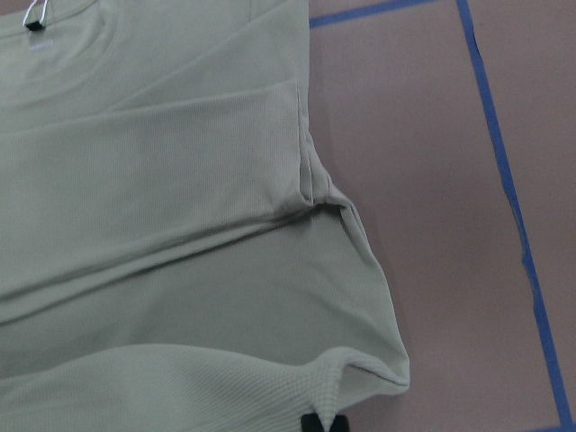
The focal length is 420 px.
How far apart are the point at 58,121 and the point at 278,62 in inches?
8.78

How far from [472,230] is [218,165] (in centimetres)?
23.8

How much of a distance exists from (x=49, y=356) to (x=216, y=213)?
20.1cm

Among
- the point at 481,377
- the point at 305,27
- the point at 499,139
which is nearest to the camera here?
the point at 481,377

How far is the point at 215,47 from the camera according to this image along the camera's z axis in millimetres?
404

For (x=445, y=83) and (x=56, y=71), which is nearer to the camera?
(x=445, y=83)

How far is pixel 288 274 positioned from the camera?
14.73 inches

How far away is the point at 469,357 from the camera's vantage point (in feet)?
1.16

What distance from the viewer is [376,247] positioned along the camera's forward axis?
14.64 inches

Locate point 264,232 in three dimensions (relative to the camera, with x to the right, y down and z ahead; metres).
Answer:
(-0.023, 0.016, 0.380)

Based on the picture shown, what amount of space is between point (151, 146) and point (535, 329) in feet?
1.25

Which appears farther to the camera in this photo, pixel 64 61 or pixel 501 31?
pixel 64 61

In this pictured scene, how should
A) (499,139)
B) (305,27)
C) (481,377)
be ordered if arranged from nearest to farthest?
(481,377)
(499,139)
(305,27)

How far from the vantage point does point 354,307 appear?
0.36 metres

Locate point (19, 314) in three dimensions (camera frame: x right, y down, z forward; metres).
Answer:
(-0.251, 0.093, 0.386)

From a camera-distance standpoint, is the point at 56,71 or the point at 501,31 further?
the point at 56,71

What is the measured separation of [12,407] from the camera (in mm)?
350

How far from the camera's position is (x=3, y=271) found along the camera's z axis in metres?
0.39

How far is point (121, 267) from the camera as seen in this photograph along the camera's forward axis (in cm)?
38.5

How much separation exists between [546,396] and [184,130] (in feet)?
1.29

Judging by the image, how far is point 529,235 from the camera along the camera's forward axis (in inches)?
14.30

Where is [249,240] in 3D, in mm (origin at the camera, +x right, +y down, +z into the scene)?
(-36, 24, 380)

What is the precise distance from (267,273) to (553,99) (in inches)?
11.95
